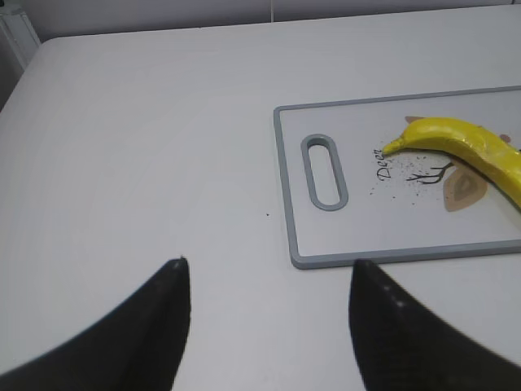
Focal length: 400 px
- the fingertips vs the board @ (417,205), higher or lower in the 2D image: Lower
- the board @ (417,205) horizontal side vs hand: Right
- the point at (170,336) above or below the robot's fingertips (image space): Below
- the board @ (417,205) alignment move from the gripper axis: 15.1 centimetres to the right; 9.0 centimetres down
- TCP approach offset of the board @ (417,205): 27.0 centimetres
